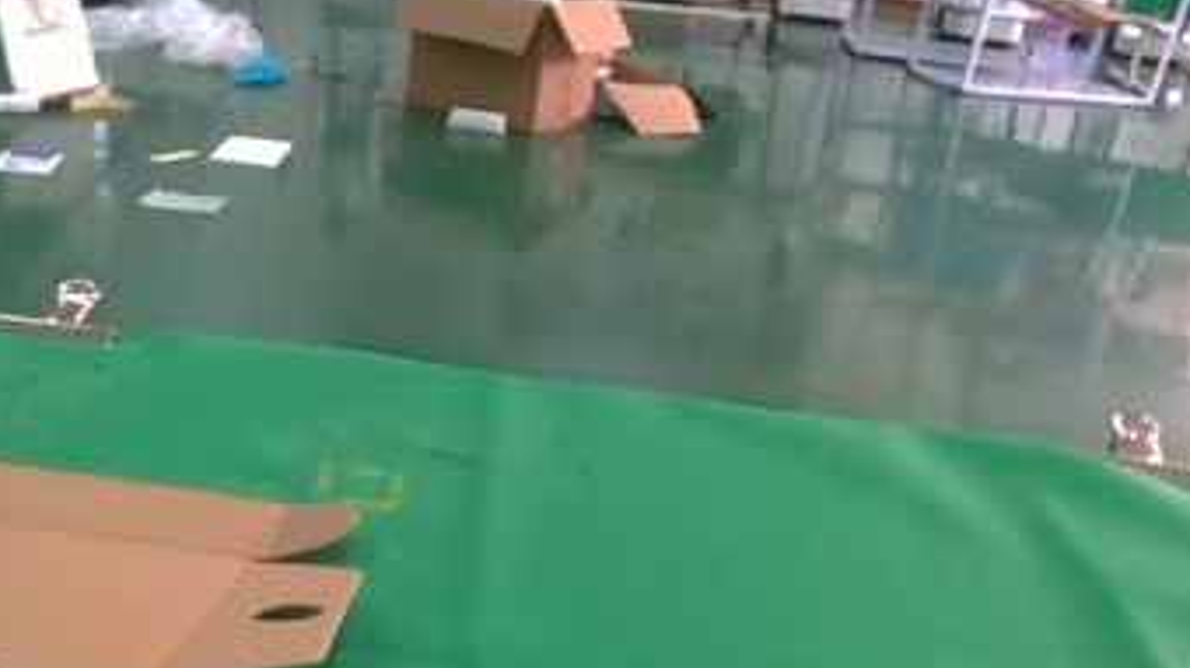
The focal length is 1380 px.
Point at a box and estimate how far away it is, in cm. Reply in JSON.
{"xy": [512, 54], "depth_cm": 400.2}
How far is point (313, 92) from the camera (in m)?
4.182
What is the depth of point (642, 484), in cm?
64.8
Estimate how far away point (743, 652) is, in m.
0.531
